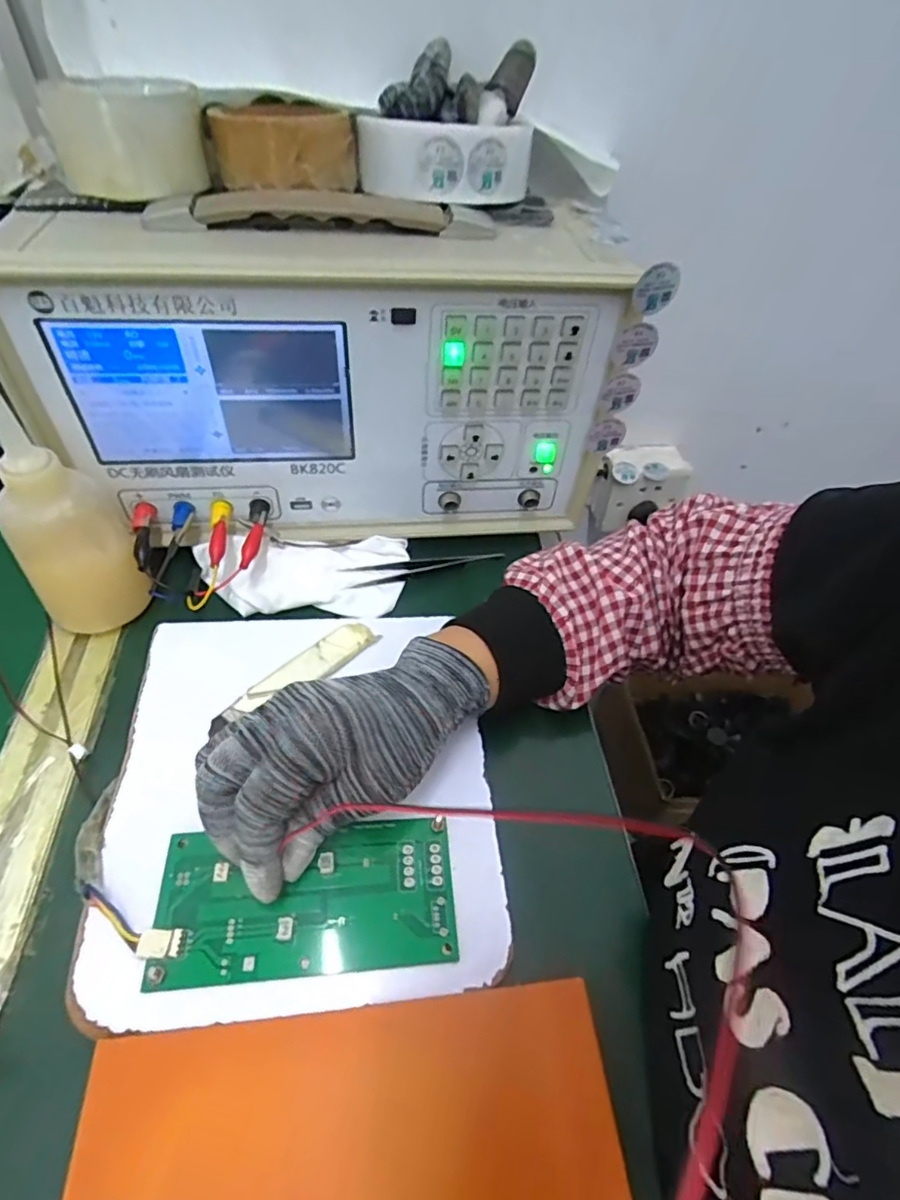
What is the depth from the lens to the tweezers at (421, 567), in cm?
42.8
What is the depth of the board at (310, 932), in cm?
27.3
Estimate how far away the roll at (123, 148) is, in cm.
33.8
